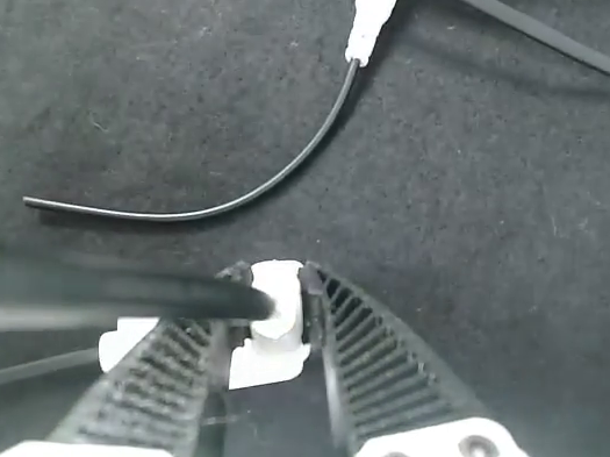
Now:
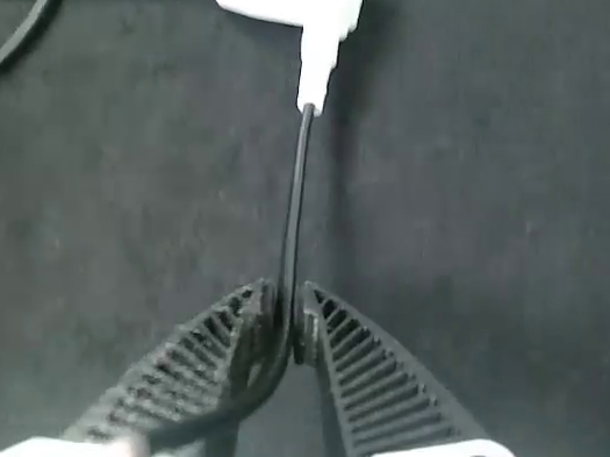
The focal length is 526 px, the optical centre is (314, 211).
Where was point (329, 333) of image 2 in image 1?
on the gripper
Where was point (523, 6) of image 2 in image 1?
out of view
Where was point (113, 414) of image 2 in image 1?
on the gripper
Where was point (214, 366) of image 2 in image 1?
on the gripper
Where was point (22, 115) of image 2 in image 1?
hidden
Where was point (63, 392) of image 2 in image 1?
out of view
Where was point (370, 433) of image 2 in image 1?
on the gripper
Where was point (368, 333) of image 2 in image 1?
on the gripper
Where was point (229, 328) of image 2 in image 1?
on the gripper
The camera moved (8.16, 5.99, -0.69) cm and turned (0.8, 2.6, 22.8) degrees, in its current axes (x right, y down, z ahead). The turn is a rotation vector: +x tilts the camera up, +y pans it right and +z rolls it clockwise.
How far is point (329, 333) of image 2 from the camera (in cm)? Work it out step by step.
In image 1: it moves with the camera, so can't triangulate
Estimated depth ≈ 11.2 cm
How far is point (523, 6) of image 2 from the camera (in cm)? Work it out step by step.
In image 1: out of view, so can't triangulate
Estimated depth ≈ 16.4 cm
